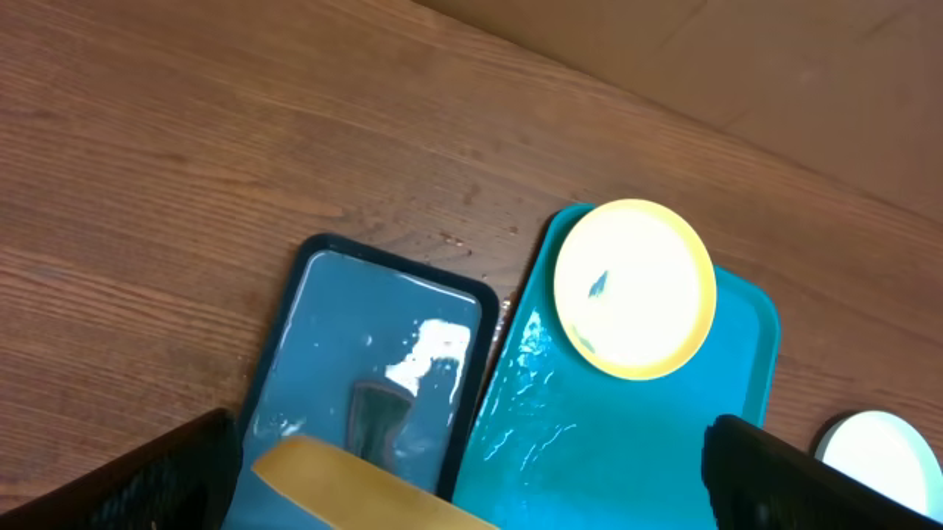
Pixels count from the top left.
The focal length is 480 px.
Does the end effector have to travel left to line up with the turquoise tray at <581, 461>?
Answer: No.
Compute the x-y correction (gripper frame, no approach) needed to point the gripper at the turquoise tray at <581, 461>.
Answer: Right 0.107 meters, down 0.311 meters.
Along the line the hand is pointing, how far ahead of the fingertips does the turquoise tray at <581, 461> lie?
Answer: 0.270 meters.
